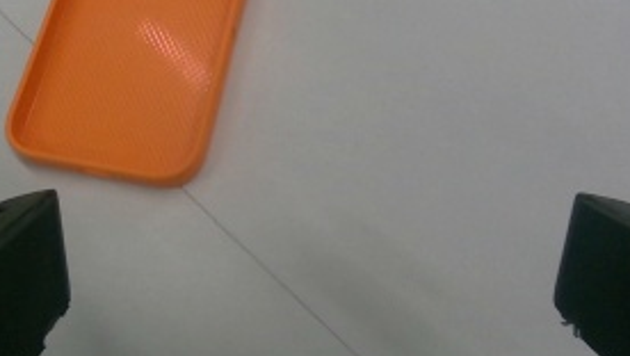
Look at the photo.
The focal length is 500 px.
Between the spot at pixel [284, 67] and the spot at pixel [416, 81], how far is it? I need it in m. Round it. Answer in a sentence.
The segment joining the spot at pixel [416, 81] and the spot at pixel [284, 67] has a length of 0.05 m.
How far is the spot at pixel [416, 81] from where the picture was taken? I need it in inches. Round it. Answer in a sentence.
In camera coordinates, the spot at pixel [416, 81] has a depth of 8 in.
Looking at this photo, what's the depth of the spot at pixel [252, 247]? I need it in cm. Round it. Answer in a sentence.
From the lens, the spot at pixel [252, 247] is about 17 cm away.
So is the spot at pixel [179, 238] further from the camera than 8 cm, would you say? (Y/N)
Y
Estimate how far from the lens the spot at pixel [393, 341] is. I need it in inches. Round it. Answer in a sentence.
Seen from the camera, the spot at pixel [393, 341] lies at a depth of 6 in.
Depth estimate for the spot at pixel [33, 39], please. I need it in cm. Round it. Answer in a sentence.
The distance between the lens and the spot at pixel [33, 39] is 20 cm.
